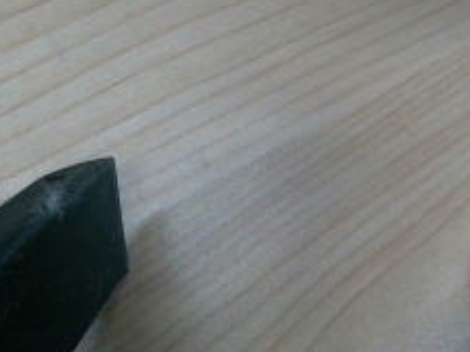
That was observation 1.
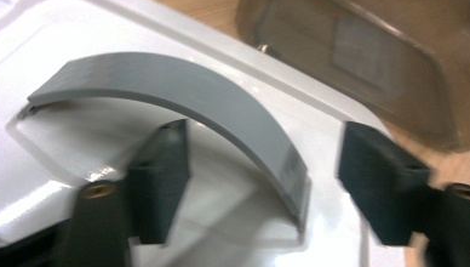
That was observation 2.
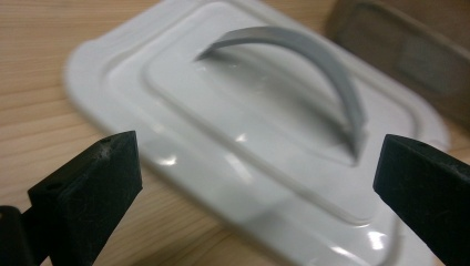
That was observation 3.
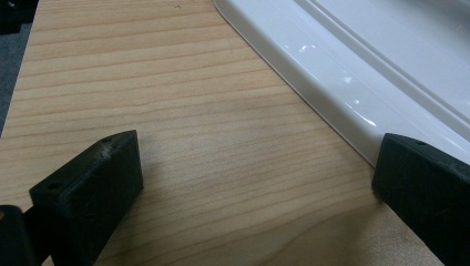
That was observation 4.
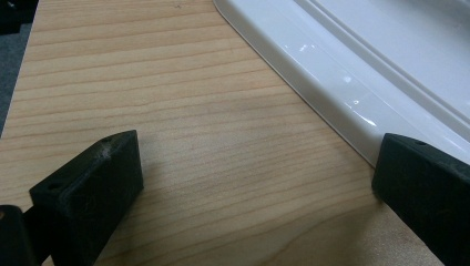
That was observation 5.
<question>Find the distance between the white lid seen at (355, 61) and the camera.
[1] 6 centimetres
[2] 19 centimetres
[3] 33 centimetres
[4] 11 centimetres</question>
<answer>4</answer>
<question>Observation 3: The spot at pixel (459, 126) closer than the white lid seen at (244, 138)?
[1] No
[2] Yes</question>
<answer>1</answer>
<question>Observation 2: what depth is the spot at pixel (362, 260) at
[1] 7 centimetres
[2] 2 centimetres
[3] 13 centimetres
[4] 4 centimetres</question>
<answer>3</answer>
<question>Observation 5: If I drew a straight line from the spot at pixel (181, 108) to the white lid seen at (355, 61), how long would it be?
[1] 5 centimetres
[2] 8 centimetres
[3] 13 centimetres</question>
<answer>2</answer>
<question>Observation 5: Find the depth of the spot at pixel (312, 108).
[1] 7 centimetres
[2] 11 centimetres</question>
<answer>2</answer>
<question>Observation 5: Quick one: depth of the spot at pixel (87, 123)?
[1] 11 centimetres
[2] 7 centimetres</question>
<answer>1</answer>
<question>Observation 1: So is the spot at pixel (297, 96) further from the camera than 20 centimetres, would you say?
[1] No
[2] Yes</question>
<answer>1</answer>
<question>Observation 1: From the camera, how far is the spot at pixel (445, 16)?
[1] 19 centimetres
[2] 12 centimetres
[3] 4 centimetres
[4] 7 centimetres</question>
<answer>2</answer>
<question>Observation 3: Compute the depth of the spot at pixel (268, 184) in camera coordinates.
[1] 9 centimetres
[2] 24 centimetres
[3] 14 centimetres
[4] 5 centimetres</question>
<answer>3</answer>
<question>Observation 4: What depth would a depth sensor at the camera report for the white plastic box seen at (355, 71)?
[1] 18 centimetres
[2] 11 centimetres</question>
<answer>2</answer>
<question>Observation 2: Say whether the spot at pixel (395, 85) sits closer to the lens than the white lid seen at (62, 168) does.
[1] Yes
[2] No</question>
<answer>2</answer>
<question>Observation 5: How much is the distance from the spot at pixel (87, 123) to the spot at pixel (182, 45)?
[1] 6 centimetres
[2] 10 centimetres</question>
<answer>1</answer>
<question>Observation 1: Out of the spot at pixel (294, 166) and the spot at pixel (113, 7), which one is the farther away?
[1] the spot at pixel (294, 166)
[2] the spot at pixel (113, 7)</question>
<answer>2</answer>
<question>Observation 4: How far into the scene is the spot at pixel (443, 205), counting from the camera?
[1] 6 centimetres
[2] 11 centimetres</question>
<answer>1</answer>
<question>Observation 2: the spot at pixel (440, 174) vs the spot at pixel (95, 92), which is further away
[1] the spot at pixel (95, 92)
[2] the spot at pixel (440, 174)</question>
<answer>2</answer>
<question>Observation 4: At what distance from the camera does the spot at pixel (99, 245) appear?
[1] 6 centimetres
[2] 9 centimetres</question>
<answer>1</answer>
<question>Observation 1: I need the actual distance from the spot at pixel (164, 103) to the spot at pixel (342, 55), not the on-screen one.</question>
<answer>5 centimetres</answer>
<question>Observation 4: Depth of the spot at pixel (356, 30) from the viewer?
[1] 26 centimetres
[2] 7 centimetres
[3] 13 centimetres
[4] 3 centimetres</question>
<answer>3</answer>
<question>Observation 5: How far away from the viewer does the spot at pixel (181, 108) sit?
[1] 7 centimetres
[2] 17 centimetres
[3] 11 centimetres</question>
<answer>3</answer>
